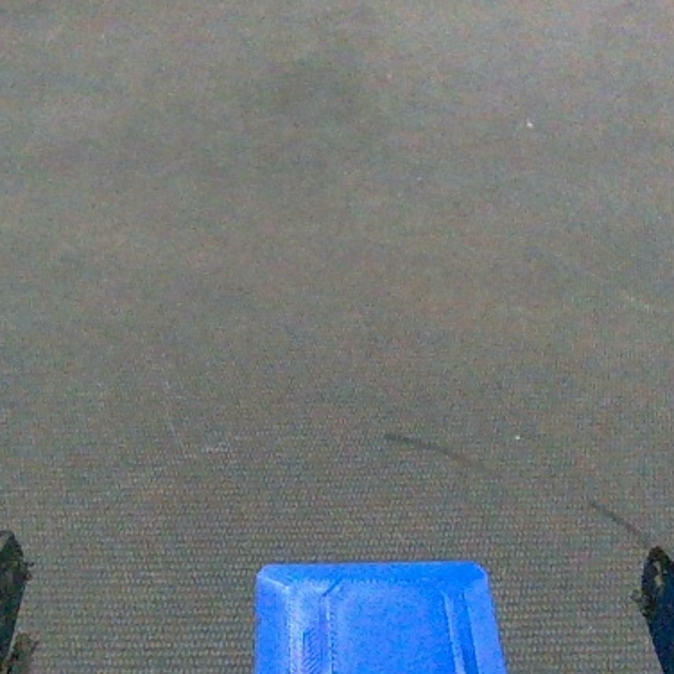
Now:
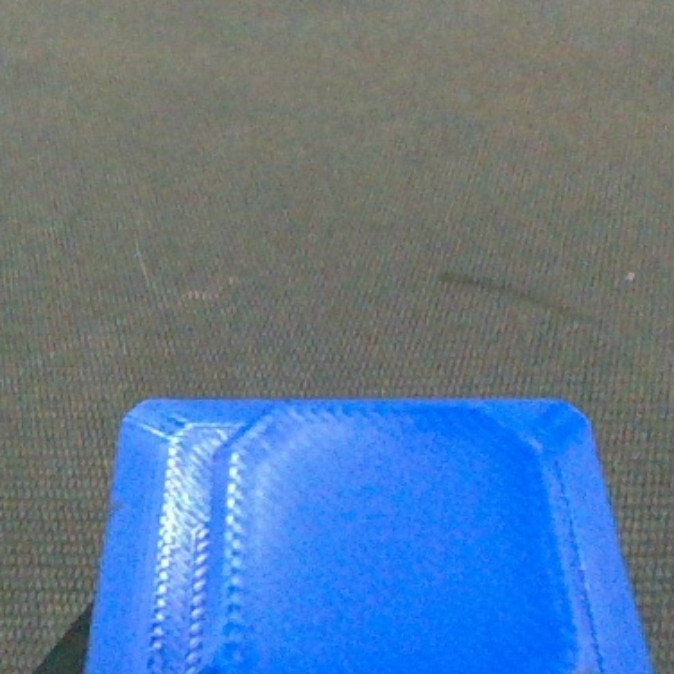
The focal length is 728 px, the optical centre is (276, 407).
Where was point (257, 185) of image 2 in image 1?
[252, 363]
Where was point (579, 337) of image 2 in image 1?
[481, 483]
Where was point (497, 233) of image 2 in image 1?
[425, 404]
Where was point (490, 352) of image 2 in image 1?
[419, 493]
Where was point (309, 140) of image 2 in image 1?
[290, 328]
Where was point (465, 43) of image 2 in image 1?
[404, 250]
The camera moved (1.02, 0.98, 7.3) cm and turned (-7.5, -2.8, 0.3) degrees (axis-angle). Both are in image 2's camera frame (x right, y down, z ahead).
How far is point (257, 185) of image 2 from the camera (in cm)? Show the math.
Match in image 1: (252, 363)
Lens distortion: small
Corrected for the turn = (252, 363) rotated by (7.5, 2.8, -0.3) degrees = (287, 266)
Shift in y = 266 - 185 = 81 px
Pixels from centre = 266 - 407 = -141 px
Depth = (focal length · move down - pixels from centre · move ahead) / shift = (728 · 0.98 - (-141) · 7.3) / 81 = (713.44 - (-1029.3)) / 81 = 1742.74 / 81 = 21.5 cm
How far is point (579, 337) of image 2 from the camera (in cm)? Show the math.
Match in image 1: (481, 483)
Lens distortion: small
Corrected for the turn = (481, 483) rotated by (7.5, 2.8, -0.3) degrees = (519, 387)
Shift in x = 519 - 579 = -60 px
Pixels from centre = 519 - 276 = 243 px
Depth = (focal length · move right - pixels from centre · move ahead) / shift = (728 · 1.02 - 243 · 7.3) / (-60) = (742.56 - 1773.9) / (-60) = -1031.34 / (-60) = 17.2 cm
